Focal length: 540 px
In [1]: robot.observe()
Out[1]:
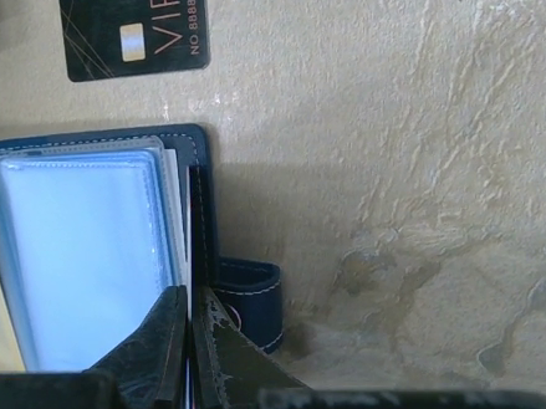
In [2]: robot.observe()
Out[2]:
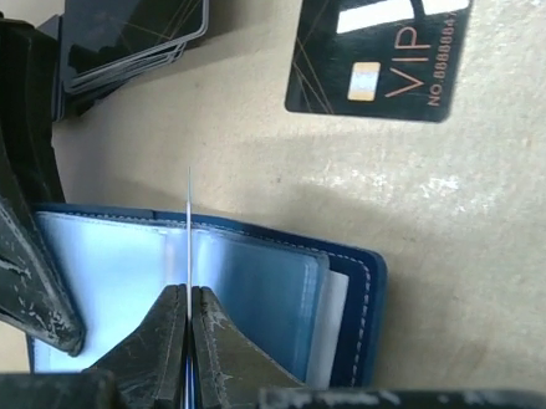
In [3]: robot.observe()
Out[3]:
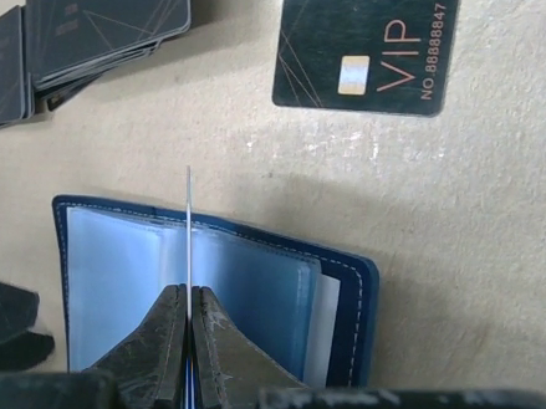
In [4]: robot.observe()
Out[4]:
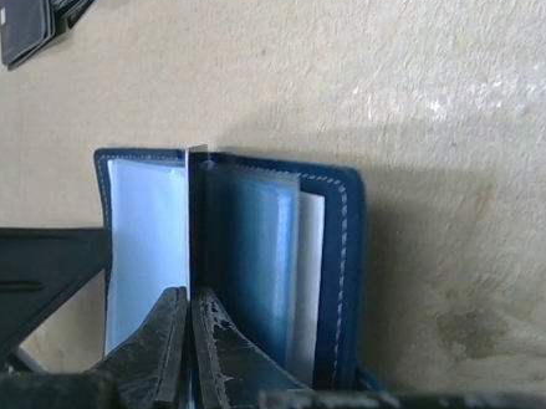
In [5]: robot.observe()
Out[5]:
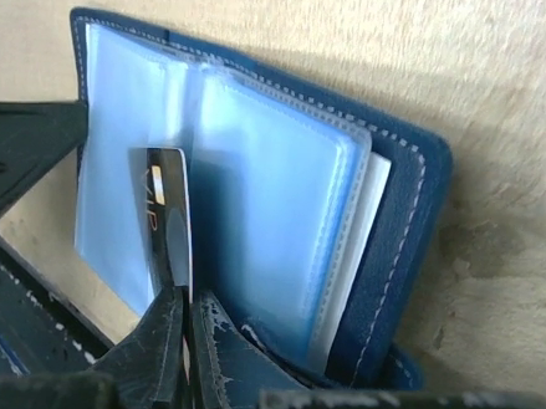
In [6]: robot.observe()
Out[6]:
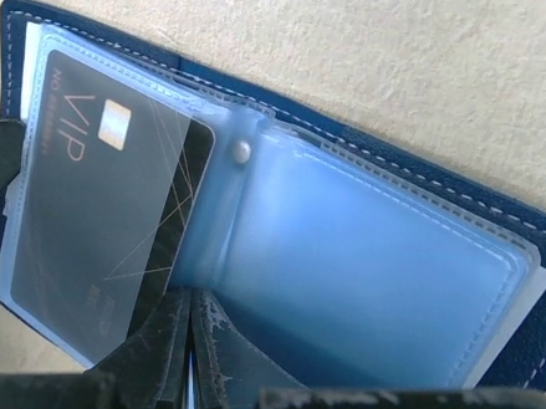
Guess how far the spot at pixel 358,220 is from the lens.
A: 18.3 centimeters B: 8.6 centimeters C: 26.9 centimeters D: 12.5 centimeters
D: 12.5 centimeters
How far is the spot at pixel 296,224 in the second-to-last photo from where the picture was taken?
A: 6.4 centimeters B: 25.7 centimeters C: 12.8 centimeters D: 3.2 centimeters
C: 12.8 centimeters
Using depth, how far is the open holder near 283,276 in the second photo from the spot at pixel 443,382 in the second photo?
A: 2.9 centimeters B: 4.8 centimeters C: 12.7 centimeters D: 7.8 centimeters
B: 4.8 centimeters
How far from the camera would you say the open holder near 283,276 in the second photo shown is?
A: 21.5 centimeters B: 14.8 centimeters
B: 14.8 centimeters
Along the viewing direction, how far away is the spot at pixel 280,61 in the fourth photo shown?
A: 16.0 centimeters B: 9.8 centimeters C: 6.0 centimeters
A: 16.0 centimeters
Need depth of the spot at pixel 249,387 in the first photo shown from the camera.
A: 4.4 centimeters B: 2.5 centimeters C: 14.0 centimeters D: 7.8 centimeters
D: 7.8 centimeters
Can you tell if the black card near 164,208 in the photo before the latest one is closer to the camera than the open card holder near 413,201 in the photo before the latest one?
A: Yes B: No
B: No
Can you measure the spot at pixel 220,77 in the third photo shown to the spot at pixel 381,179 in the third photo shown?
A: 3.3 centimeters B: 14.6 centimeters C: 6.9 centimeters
C: 6.9 centimeters
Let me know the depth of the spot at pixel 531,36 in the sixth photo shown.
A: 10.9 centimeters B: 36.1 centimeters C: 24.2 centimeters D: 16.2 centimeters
A: 10.9 centimeters
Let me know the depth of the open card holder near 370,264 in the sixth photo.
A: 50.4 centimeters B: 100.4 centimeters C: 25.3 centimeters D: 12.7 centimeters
D: 12.7 centimeters
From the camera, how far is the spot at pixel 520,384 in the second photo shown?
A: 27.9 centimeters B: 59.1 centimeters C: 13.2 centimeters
C: 13.2 centimeters
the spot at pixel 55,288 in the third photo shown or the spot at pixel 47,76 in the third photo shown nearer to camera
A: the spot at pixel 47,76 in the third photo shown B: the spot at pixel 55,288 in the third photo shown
A: the spot at pixel 47,76 in the third photo shown
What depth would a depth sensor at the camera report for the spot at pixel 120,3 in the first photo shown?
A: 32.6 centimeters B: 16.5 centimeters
B: 16.5 centimeters
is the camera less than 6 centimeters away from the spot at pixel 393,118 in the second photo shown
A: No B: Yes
A: No
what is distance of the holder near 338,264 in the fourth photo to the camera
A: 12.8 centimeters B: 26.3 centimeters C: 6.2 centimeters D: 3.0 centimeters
A: 12.8 centimeters
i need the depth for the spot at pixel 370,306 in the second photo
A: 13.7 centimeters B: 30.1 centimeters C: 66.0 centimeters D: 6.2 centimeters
A: 13.7 centimeters
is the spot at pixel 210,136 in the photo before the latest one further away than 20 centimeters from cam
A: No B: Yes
A: No
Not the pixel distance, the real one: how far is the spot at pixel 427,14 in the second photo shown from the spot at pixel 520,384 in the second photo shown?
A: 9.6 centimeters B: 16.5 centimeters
A: 9.6 centimeters
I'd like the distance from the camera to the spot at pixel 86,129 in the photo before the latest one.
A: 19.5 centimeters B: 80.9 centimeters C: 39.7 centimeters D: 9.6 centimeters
A: 19.5 centimeters
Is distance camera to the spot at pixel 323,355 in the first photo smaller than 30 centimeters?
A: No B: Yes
B: Yes
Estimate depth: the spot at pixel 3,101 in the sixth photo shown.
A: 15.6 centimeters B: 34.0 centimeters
A: 15.6 centimeters
